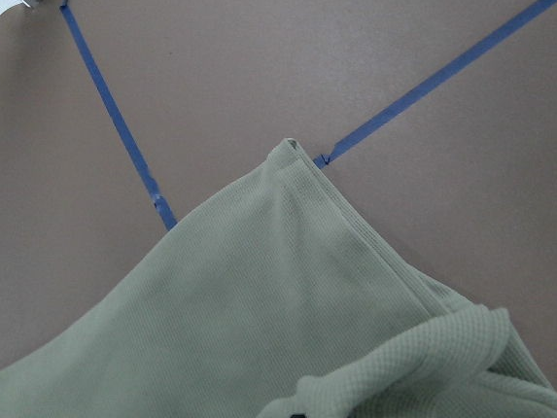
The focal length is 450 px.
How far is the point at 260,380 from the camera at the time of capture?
11.45 inches

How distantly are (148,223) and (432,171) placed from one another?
217 millimetres

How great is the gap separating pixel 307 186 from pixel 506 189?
12.9 centimetres

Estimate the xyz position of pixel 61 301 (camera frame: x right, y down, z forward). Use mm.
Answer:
(-172, 74, 360)

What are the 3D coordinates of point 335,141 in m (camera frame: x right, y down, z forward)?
(0.042, -0.050, 0.328)

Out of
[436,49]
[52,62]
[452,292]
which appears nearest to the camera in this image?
[452,292]

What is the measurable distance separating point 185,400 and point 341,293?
0.415 feet

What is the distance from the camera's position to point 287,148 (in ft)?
1.090

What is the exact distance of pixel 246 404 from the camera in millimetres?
289

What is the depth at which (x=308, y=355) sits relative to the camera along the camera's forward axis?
286 mm

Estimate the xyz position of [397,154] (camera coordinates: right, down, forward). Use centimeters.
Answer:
(8.2, -3.8, 31.0)

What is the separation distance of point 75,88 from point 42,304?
0.696 feet

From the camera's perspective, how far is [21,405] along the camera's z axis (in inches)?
13.34

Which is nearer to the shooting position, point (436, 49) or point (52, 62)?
point (436, 49)

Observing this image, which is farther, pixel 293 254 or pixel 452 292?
pixel 293 254

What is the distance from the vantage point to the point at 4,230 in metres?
0.410

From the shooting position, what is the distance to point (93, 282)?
1.166ft

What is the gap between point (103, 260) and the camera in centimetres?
36.0

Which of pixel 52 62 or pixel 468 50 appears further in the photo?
pixel 52 62

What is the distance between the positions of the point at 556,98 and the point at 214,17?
0.293 metres

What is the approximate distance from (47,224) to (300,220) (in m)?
0.233

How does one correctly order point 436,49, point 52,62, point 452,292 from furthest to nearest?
1. point 52,62
2. point 436,49
3. point 452,292

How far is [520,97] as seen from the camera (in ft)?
0.979
